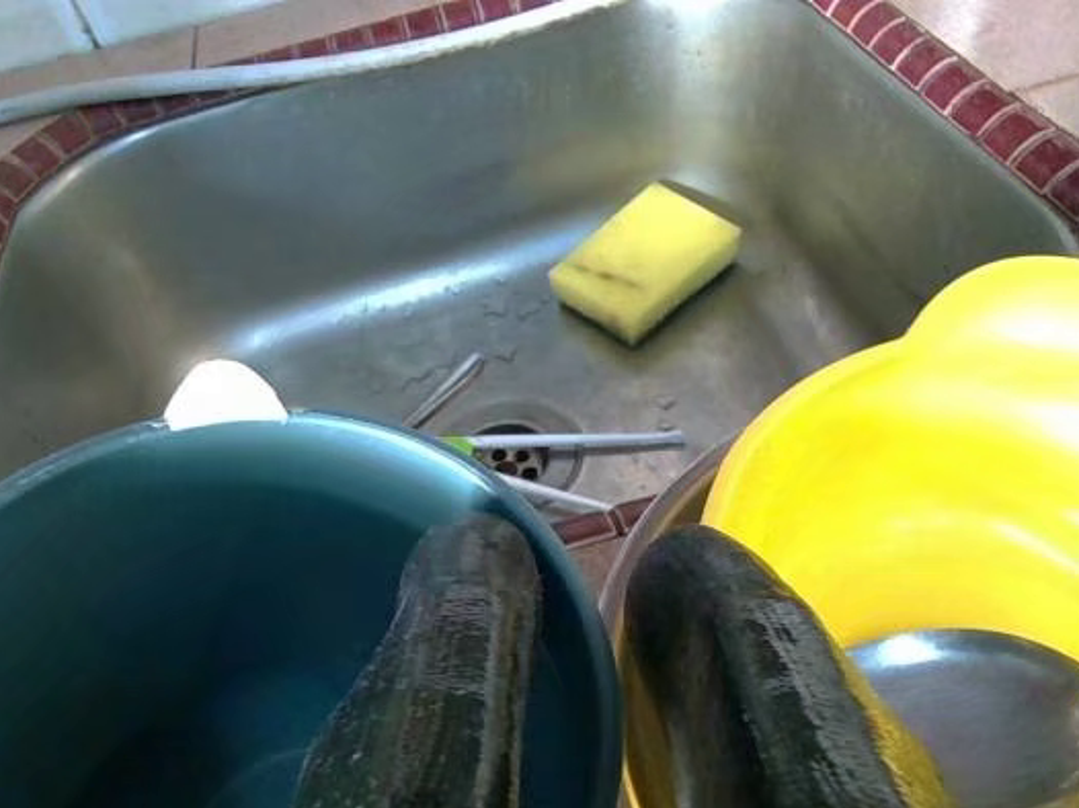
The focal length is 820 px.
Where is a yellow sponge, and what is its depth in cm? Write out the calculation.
Position in the image: (665, 245)
Opposite edges: (585, 313), (705, 210)
Size in the image = sqrt((705 - 585)^2 + (313 - 210)^2) = 158 px
Physical size: about 9.7 cm
Distance = focal length * physical size / size in the image = 820 * 9.7 / 158 = 50.3 cm
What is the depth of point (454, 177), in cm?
47.4
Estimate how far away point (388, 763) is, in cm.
6.0
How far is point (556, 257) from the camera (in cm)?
51.3
